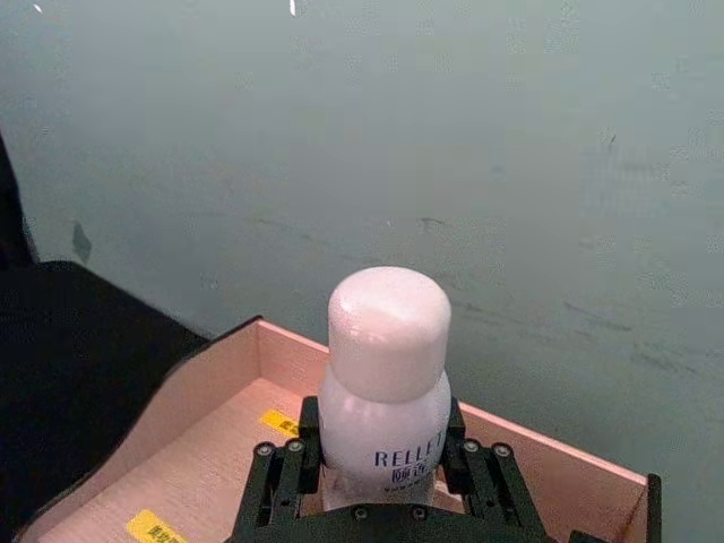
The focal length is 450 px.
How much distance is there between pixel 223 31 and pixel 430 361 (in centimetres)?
38.1

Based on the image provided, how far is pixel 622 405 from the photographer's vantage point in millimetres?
288

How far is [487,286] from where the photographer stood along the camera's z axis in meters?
0.317

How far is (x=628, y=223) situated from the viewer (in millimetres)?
251

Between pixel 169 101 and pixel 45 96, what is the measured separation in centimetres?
30.4

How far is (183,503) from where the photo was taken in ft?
0.856

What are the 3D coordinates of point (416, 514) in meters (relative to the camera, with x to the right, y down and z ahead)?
(0.013, 0.056, 0.101)

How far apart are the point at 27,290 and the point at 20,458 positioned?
364 mm

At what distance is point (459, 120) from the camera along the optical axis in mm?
288

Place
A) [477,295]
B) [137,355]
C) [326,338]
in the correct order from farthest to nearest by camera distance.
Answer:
1. [137,355]
2. [326,338]
3. [477,295]

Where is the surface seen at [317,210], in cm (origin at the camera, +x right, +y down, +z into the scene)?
(-3.7, -5.3, 38.9)

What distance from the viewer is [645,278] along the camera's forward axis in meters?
0.255

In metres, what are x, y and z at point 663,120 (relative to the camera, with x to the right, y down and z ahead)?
(0.156, -0.077, 0.225)

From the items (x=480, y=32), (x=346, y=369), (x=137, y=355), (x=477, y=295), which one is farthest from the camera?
(x=137, y=355)

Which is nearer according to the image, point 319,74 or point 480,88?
point 480,88

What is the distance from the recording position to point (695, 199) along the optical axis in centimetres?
22.9

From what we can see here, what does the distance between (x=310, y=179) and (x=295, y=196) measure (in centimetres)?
2.6

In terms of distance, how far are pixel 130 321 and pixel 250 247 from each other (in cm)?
25.2

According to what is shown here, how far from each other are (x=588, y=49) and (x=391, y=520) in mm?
248

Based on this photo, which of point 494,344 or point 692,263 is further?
point 494,344

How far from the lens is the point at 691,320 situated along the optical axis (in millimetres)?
248

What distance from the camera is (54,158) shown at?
676mm

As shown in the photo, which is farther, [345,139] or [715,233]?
[345,139]
